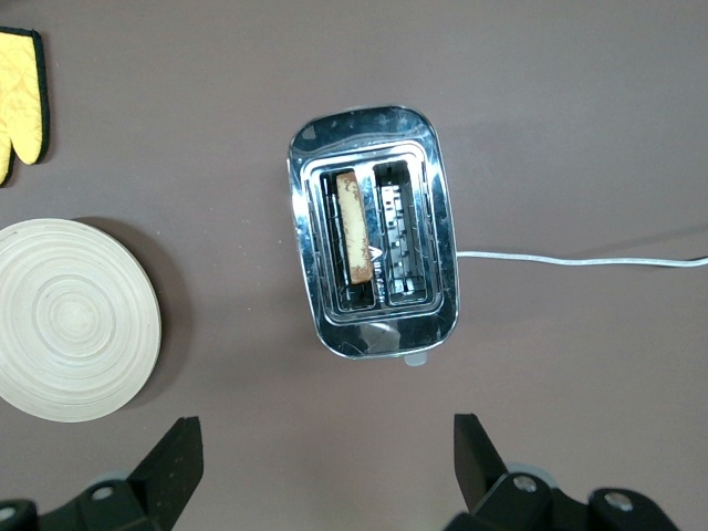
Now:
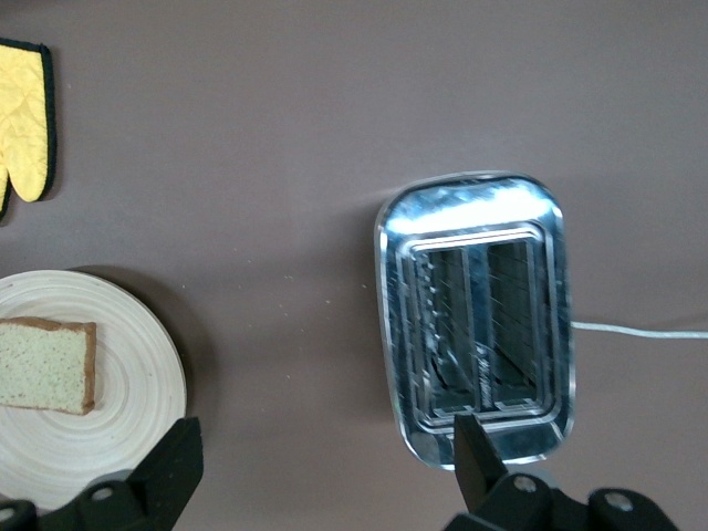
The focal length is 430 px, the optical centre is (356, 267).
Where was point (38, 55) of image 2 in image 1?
[30, 39]
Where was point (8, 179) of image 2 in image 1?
[11, 145]
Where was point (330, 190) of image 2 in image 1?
[277, 144]
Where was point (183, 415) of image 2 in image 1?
[159, 341]
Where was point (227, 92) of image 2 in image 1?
[187, 63]
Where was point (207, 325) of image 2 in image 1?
[179, 266]
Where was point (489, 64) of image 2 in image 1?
[410, 25]
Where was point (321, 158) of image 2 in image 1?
[268, 116]
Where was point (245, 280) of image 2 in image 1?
[209, 225]
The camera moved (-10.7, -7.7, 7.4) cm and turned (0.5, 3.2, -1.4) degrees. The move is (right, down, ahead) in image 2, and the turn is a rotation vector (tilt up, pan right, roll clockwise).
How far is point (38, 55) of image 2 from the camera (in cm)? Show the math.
In image 1: (30, 39)
Lens distortion: small
Without the rotation = (30, 39) rotated by (-0.5, -3.2, 1.4) degrees = (-2, 25)
Disparity in x = -2 - 38 = -40 px
Pixels from centre = -2 - 356 = -358 px
Depth = (focal length * move right - pixels from centre * move ahead) / disparity = (430 * (-10.7) - (-358) * 7.4) / (-40) = (-4601 - (-2649.2)) / (-40) = -1951.8 / (-40) = 48.8 cm
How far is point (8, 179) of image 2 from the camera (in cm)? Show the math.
In image 1: (11, 145)
Lens distortion: small
Without the rotation = (11, 145) rotated by (-0.5, -3.2, 1.4) degrees = (-26, 134)
Disparity in y = 134 - 179 = -45 px
Pixels from centre = 134 - 267 = -133 px
Depth = (focal length * move down - pixels from centre * move ahead) / disparity = (430 * (-7.7) - (-133) * 7.4) / (-45) = (-3311 - (-984.2)) / (-45) = -2326.8 / (-45) = 51.7 cm
